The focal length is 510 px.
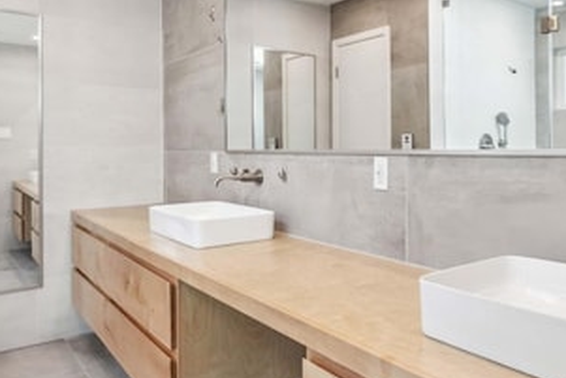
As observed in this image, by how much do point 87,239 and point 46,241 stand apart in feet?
1.67

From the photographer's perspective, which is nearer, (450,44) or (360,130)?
(450,44)

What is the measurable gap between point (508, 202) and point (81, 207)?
280cm

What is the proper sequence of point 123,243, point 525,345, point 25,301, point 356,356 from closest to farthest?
point 525,345 → point 356,356 → point 123,243 → point 25,301

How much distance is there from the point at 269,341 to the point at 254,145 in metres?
0.98

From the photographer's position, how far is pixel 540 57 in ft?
4.00

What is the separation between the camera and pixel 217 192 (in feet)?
9.62

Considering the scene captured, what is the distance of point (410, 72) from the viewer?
1.66 meters

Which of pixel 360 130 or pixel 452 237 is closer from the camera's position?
pixel 452 237

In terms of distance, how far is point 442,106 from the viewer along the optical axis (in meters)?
1.54

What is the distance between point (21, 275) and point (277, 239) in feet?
6.24

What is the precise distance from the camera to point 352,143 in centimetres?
191

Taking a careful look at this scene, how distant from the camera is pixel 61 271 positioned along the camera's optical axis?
344 centimetres

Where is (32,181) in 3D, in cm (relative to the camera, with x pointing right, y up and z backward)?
(-141, 6, -333)

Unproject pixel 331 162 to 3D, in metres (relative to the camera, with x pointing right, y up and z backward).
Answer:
(0.21, 0.11, -2.00)

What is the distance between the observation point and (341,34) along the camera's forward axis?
1953 mm

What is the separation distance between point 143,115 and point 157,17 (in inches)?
26.2

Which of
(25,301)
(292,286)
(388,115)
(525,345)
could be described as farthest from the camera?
(25,301)

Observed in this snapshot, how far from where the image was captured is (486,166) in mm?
1375

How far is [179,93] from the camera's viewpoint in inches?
133

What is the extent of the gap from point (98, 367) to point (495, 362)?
8.56 ft

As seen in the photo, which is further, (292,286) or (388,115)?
(388,115)

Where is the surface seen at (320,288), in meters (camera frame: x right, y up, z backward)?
(0.11, -0.26, -1.39)
